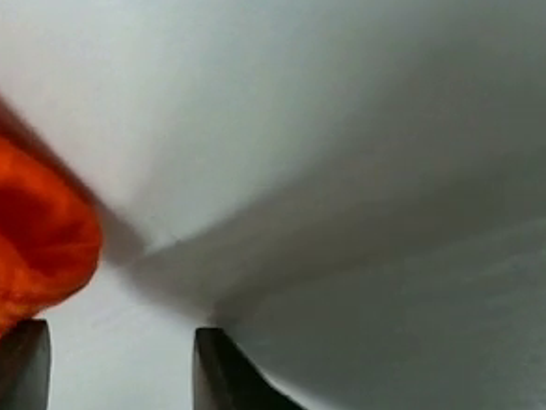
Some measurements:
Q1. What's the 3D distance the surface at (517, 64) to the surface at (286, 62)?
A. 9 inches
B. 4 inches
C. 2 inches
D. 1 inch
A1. D. 1 inch

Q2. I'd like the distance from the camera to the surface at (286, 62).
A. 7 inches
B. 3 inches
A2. B. 3 inches

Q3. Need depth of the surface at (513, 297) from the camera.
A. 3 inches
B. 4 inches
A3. B. 4 inches

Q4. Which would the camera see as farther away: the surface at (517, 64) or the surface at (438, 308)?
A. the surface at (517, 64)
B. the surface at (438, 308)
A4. B. the surface at (438, 308)

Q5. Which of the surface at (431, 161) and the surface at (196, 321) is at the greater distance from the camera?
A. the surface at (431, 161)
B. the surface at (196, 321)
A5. B. the surface at (196, 321)

